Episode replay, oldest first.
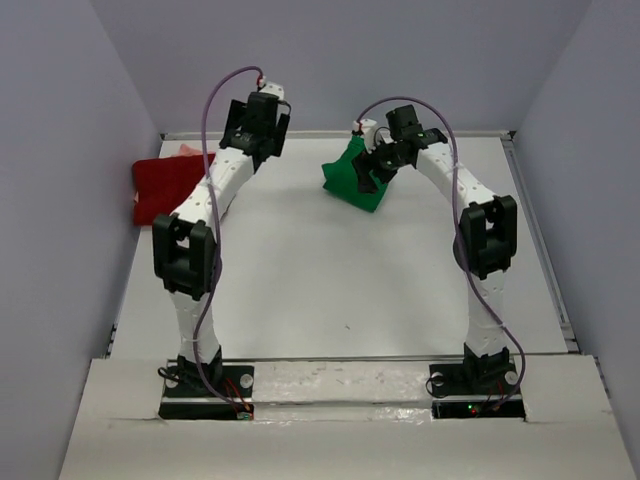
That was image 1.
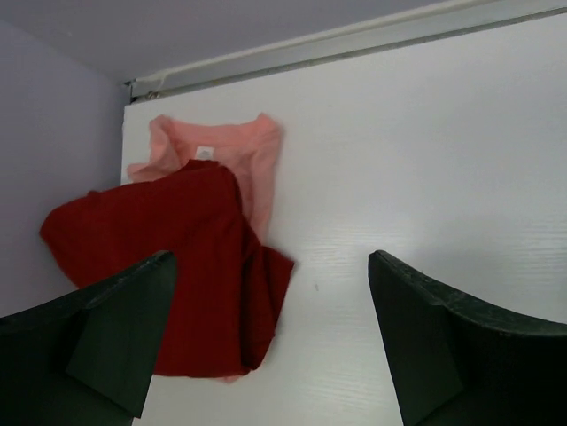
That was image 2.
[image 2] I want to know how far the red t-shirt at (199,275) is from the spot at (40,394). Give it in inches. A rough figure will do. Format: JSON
{"value_in": 11}

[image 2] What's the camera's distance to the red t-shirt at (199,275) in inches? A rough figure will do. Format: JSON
{"value_in": 14}

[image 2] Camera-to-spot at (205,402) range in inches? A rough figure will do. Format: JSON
{"value_in": 16}

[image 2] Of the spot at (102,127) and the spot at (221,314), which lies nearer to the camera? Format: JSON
{"value": "spot at (221,314)"}

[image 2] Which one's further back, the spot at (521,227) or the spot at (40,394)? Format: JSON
{"value": "spot at (521,227)"}

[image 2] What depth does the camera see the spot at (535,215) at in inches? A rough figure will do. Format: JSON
{"value_in": 11}

